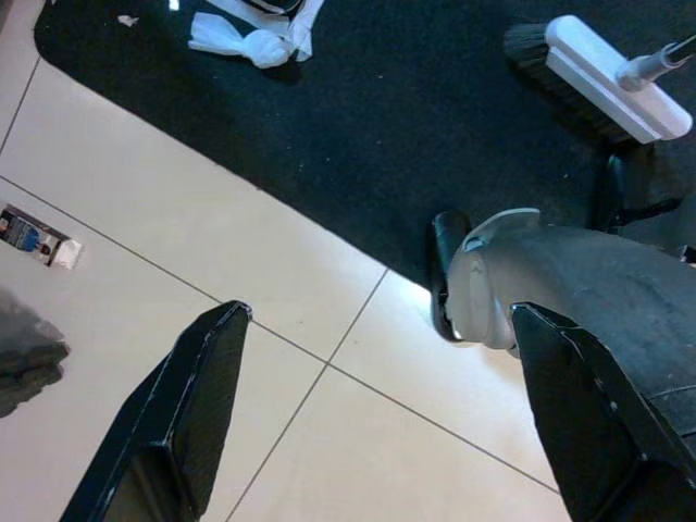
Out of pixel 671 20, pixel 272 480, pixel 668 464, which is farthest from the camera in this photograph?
pixel 272 480

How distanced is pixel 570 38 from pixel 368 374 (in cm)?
53.6

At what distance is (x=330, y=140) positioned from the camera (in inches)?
24.76

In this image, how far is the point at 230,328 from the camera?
0.095m

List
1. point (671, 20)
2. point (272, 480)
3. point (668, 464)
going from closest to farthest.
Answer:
1. point (668, 464)
2. point (671, 20)
3. point (272, 480)

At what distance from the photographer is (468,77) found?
61.3cm

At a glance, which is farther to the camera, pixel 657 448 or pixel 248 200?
pixel 248 200

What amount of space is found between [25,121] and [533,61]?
2.405 feet

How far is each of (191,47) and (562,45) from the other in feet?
1.594

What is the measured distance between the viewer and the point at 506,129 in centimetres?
62.6

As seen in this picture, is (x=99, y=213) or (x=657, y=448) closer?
(x=657, y=448)

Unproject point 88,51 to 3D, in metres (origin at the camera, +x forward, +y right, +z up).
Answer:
(0.612, -0.379, 0.295)

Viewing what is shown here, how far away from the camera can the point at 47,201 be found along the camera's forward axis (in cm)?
65.5

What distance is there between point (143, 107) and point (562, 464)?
2.266ft

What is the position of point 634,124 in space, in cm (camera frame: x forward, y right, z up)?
(56.9, 36.0, 17.7)

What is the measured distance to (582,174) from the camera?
63.7cm

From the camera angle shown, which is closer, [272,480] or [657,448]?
[657,448]

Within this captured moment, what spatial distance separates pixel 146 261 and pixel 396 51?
48.0cm

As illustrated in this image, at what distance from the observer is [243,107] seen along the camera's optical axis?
2.038ft

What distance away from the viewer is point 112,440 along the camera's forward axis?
0.212 ft

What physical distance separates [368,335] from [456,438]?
229 mm

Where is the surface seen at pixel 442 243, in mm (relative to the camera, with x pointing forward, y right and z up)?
(622, 120, 25)

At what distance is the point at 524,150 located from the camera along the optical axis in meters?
0.631
